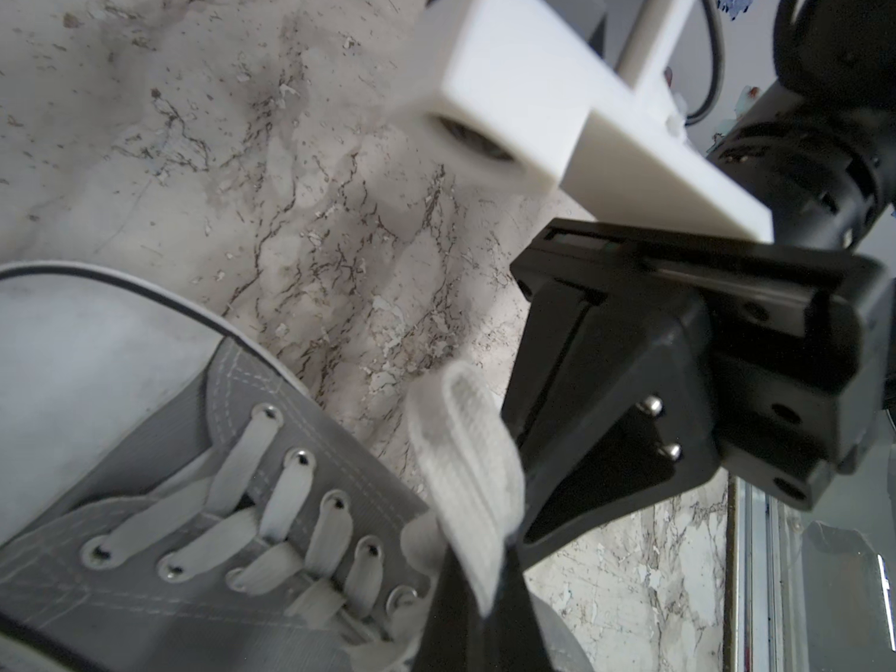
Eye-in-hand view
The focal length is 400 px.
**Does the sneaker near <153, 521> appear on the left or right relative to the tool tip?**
left

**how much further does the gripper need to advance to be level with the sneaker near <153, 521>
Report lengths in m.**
0.006

